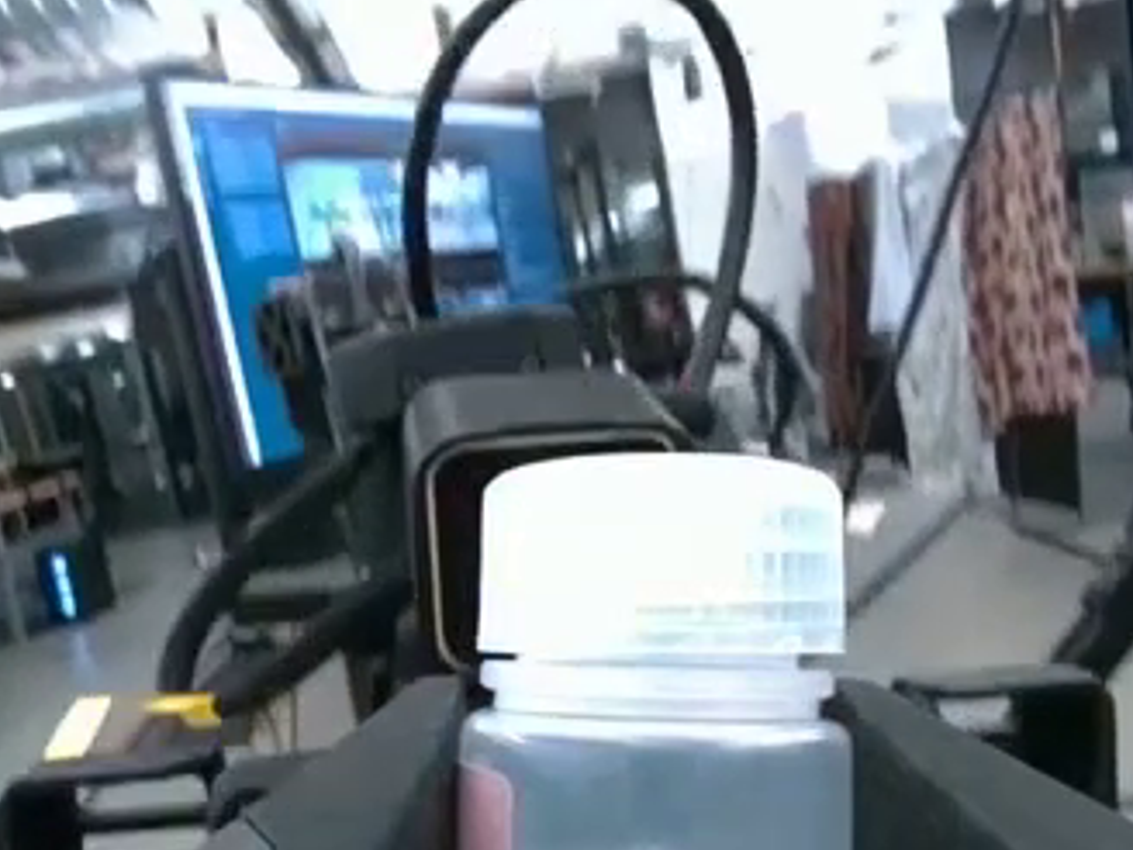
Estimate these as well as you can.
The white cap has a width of 0.7 inches.
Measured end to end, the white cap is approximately 1.2 inches.
